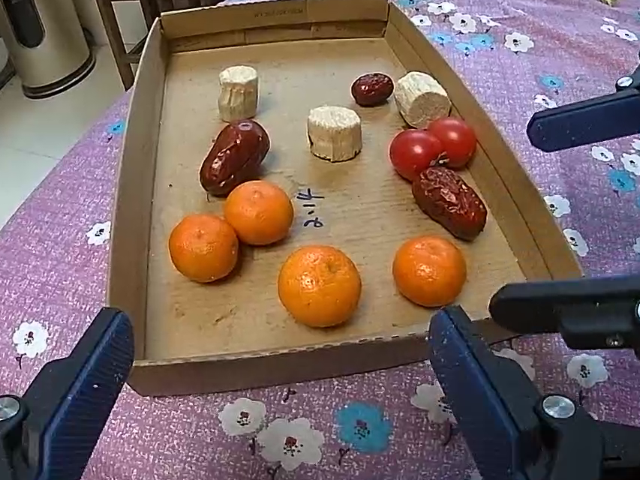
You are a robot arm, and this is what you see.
Q: Exceeds 10 mm in width: the tangerine located at (x=205, y=247)?
A: Yep.
Q: What distance separates the tangerine located at (x=205, y=247) from the camera, in mm?
A: 204
Q: Quick check: how far is the shallow cardboard tray located at (x=226, y=335) from the tangerine located at (x=205, y=247), in mm?
A: 41
Q: Can I get the width of the orange located at (x=317, y=278), in mm?
A: 35
